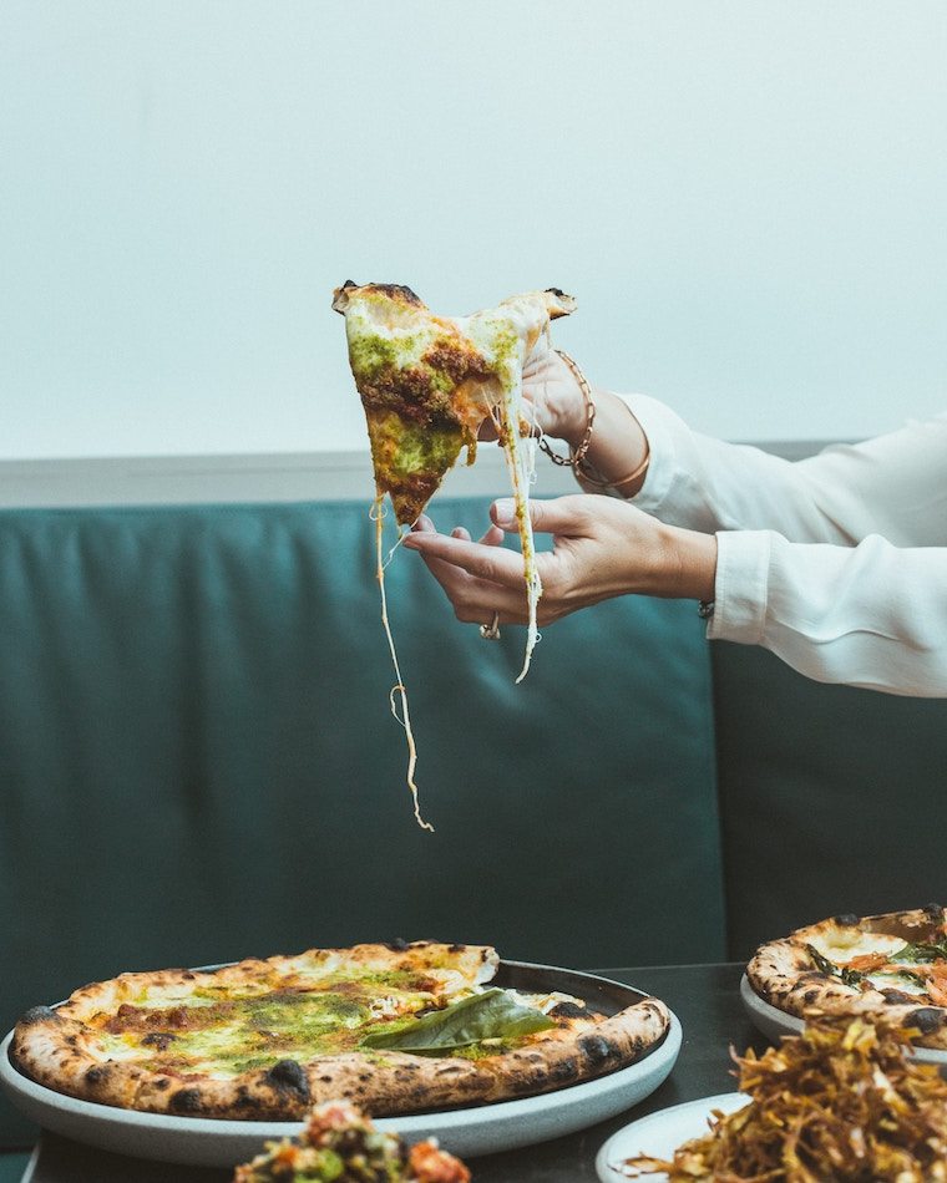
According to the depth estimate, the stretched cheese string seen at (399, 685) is 1.19 m from the camera.
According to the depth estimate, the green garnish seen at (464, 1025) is 0.99 m from the camera.
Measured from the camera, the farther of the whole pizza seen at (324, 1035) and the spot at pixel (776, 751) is the spot at pixel (776, 751).
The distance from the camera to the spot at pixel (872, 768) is 1.54 m.
